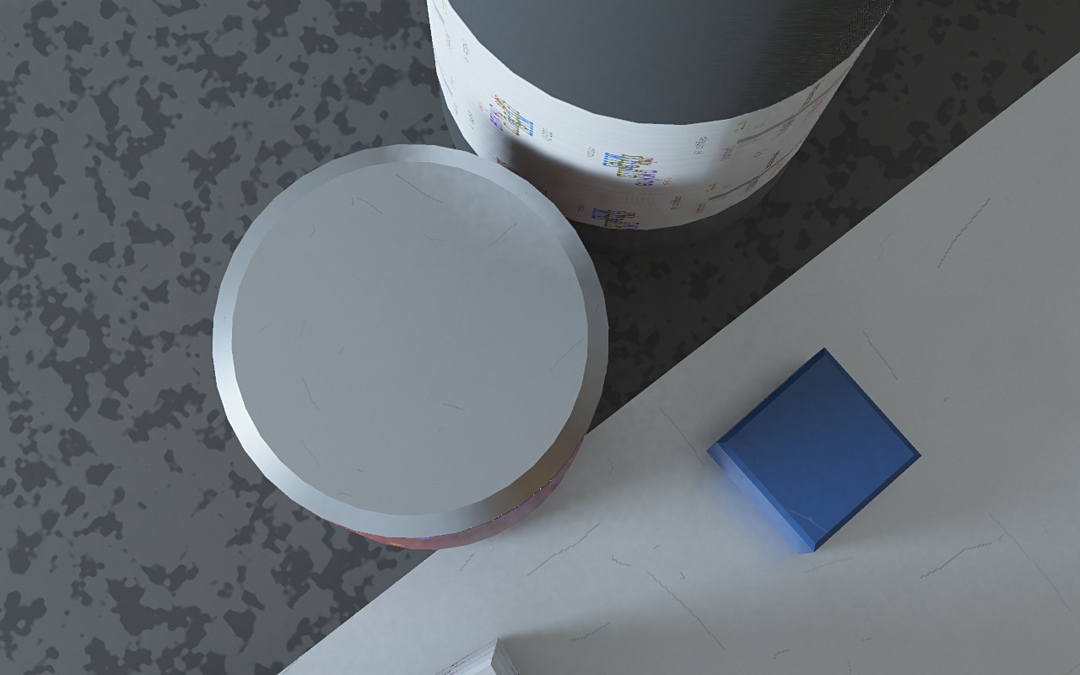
[request] 20 mm of clearance, enough for the cube seen at (x=813, y=453)?
Options: No | Yes
[reply] No
[request] Does the can fit in 30 mm of space side to side?
Options: No | Yes
[reply] No
[request] In terms of distance to the camera, which is greater: the can or the cube seen at (x=813, y=453)?
Options: the cube | the can
[reply] the cube
[request] I'm wondering how far the cube seen at (x=813, y=453) is from the can seen at (x=412, y=345).
Options: 58 mm | 116 mm | 233 mm
[reply] 116 mm
